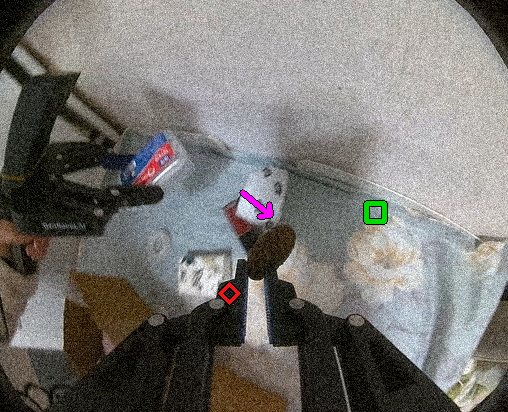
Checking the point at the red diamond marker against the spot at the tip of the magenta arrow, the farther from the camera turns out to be the spot at the tip of the magenta arrow.
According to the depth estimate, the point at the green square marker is 18.7 cm from the camera.
